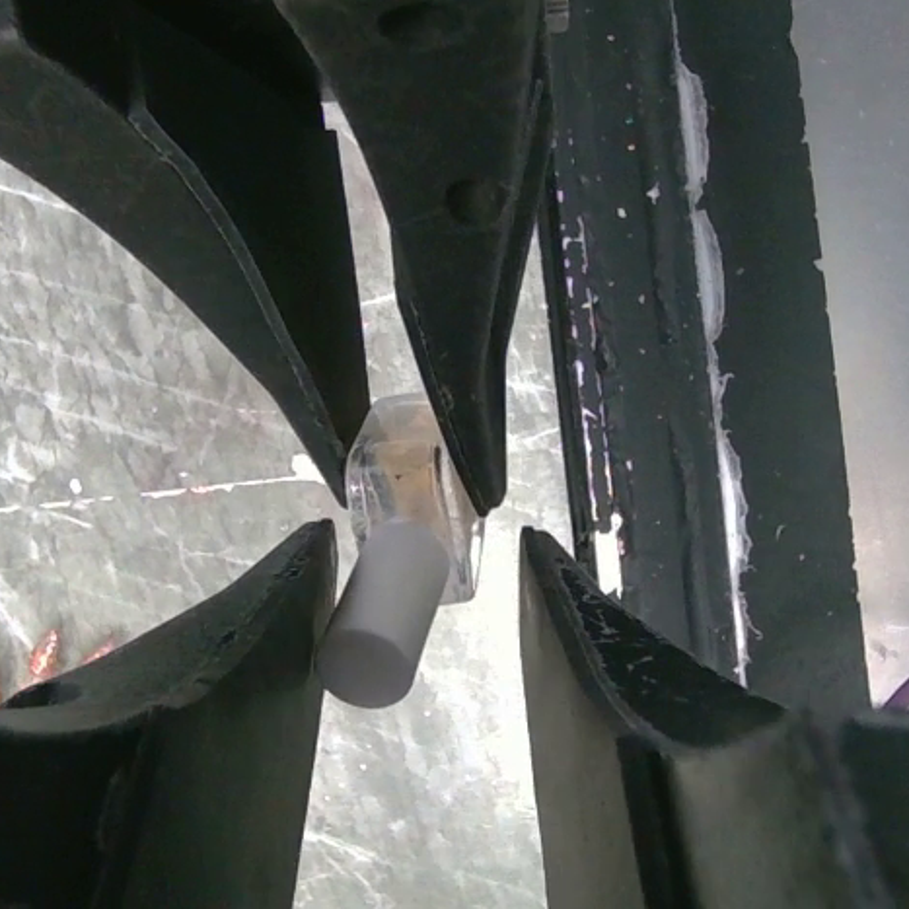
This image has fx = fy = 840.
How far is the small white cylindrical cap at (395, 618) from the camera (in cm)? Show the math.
Physical size ~ 1.4 cm
Opposite edges: (342, 596), (426, 631)
Size in the image = sqrt((426 - 342)**2 + (631 - 596)**2) = 91 px
Distance = focal length * physical size / size in the image = 840 * 1.4 / 91 = 12.9 cm
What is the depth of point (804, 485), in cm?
38.5
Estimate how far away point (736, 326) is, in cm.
38.6
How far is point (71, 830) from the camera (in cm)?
5.3
